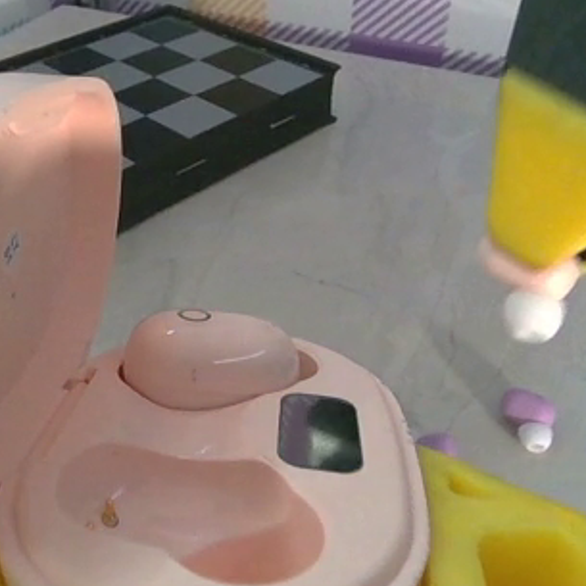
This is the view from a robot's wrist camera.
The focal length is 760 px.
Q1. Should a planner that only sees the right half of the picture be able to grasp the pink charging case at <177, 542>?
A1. no

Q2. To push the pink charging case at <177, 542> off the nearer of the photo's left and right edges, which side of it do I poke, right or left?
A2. right

